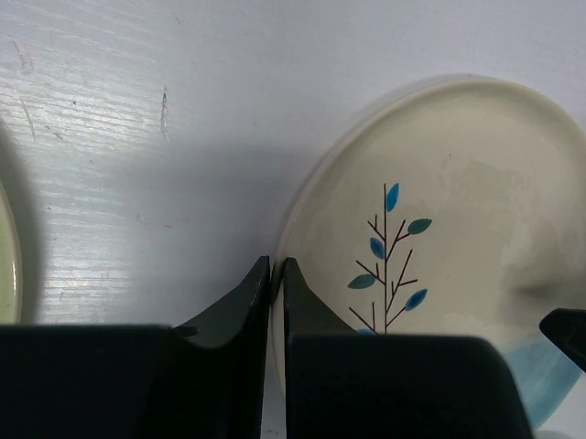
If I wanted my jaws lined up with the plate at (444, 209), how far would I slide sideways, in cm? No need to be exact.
8 centimeters right
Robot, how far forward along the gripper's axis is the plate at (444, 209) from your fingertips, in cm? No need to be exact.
3 centimeters
